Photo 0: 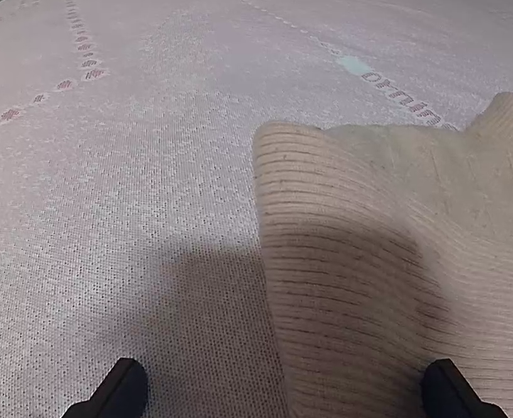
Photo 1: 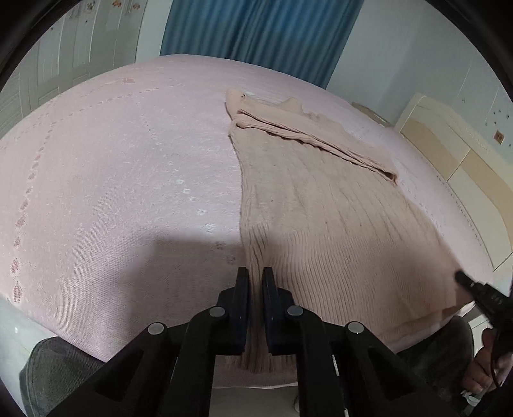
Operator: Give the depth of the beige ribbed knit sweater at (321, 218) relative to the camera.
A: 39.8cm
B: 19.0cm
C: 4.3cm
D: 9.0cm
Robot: B
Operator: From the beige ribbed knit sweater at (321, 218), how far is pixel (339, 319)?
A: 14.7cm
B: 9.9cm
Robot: B
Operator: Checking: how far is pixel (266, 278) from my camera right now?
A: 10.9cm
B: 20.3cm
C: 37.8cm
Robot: A
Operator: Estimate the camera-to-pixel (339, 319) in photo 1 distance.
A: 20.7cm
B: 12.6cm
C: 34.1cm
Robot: B
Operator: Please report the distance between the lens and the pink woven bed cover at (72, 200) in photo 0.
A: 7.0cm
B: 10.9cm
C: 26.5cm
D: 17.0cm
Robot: D
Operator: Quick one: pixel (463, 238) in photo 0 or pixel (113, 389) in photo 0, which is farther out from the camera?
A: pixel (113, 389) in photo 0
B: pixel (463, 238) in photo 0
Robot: B
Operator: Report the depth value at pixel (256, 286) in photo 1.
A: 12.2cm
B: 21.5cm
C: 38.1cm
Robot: A
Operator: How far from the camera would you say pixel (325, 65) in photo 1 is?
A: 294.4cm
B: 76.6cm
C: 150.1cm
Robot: C
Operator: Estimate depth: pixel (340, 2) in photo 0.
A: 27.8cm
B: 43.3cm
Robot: B
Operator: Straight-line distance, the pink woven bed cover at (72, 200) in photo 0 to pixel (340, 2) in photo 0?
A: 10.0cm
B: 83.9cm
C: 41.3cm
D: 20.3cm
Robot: C
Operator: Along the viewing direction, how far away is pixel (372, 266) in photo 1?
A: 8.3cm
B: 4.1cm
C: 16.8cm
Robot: C
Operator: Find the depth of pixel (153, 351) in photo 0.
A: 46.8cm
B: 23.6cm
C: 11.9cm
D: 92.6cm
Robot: C
